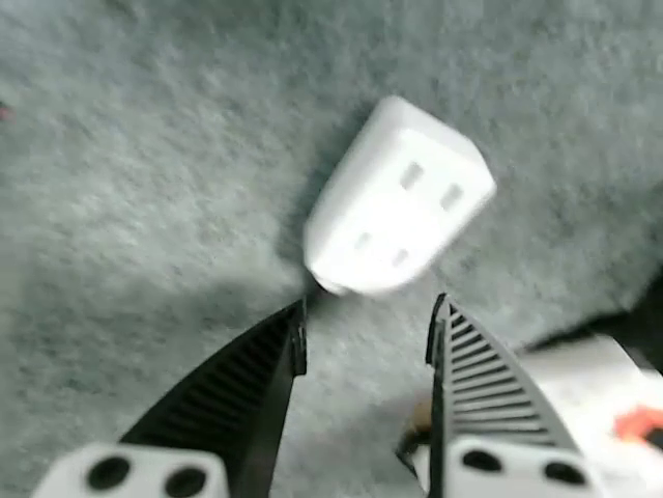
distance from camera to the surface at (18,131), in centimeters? 11.4 cm
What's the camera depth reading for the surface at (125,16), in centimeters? 10.3 cm
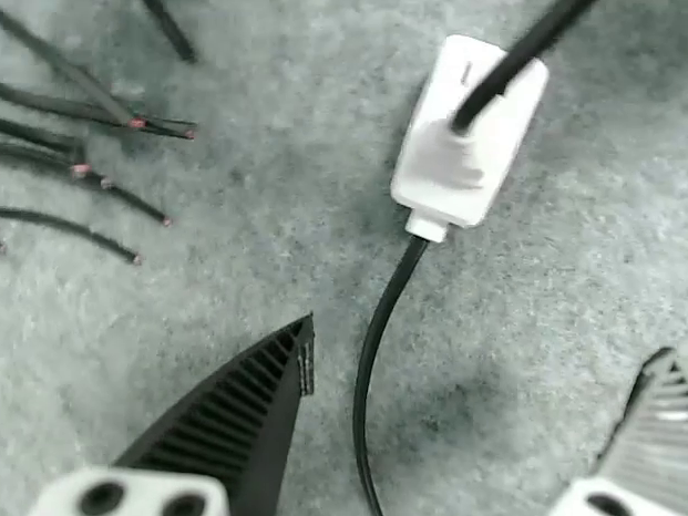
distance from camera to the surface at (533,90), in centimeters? 13.1 cm
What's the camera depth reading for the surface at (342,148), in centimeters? 16.6 cm
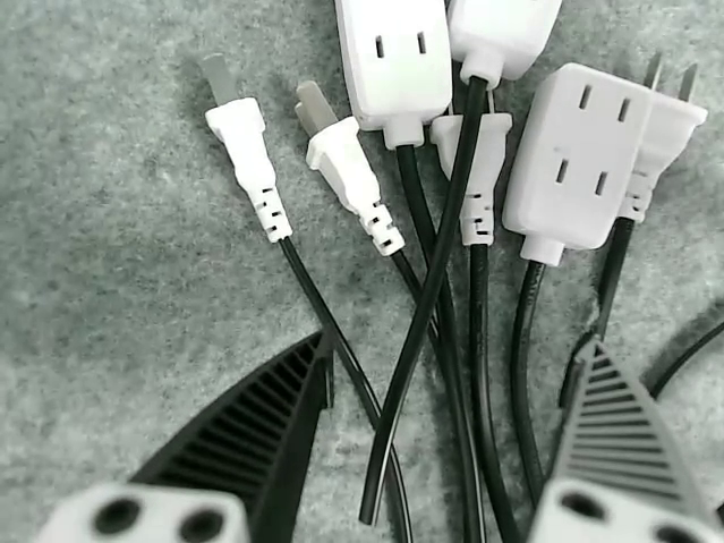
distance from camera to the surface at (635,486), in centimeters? 7.7 cm
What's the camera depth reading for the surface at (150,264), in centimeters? 15.1 cm
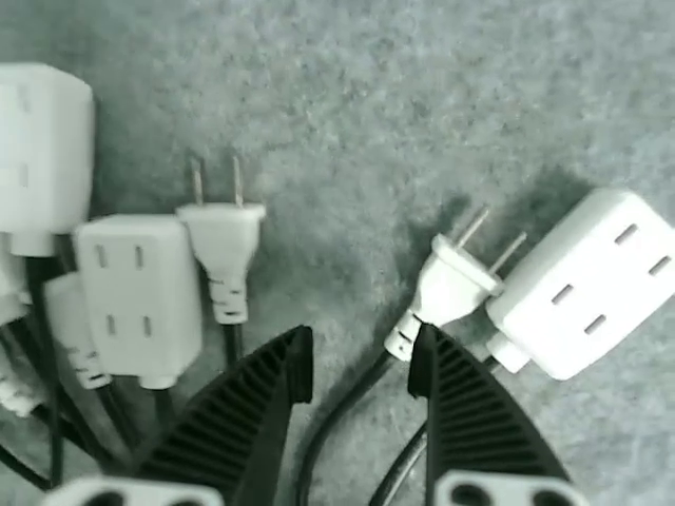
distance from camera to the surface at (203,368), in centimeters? 16.4 cm
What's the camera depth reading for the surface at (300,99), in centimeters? 14.5 cm
